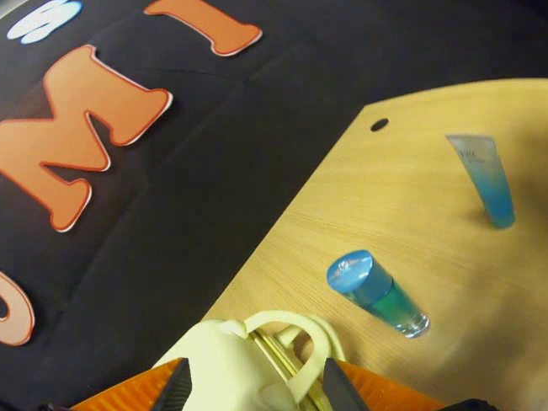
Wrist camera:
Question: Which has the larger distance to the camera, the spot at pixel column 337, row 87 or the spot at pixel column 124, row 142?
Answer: the spot at pixel column 337, row 87

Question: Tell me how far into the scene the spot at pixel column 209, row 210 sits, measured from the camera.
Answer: approx. 64.5 cm

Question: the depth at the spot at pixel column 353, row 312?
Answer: approx. 35.3 cm

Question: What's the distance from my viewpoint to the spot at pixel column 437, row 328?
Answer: approx. 24.0 cm

